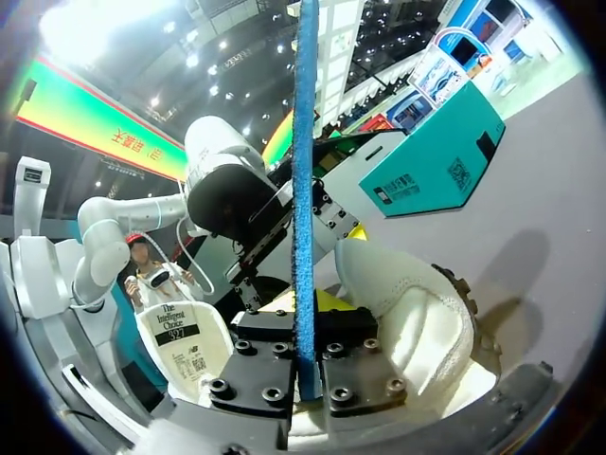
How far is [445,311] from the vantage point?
0.066 m

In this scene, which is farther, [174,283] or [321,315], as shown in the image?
[174,283]

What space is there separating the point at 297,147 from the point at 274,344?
7.8 centimetres

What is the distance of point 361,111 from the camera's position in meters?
7.176

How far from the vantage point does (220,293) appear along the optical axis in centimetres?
243.6

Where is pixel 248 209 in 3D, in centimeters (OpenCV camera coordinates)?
(-5.5, -0.9, 18.2)

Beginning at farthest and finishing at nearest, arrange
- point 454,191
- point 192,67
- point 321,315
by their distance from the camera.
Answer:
point 192,67 > point 454,191 > point 321,315

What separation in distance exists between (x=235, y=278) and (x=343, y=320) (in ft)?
0.466

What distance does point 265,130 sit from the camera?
273.13 inches

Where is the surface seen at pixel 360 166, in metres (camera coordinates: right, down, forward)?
(0.704, -0.697, 2.565)

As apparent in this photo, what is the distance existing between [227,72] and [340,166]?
195.96 inches

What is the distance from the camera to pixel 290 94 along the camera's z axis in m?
6.456

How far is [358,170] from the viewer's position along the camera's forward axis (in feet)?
8.414

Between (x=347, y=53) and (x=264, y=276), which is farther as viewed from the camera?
(x=347, y=53)

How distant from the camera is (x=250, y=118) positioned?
6303 millimetres

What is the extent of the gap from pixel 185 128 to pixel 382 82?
7750 millimetres

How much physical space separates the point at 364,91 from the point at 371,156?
6454mm

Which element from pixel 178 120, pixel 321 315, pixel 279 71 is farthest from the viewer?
pixel 279 71

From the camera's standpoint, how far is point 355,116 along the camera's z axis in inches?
284.28

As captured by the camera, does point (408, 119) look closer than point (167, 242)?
No

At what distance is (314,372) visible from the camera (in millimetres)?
68

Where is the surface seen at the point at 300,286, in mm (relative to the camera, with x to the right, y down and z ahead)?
(-3, 25, 72)

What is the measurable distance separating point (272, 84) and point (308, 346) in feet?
24.089
